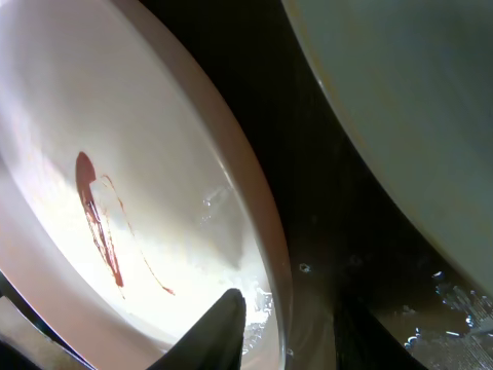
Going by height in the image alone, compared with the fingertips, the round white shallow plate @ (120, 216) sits higher.
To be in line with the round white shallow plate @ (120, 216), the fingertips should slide 0.065 meters left.
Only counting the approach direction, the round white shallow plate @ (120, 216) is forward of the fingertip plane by 0.039 meters.
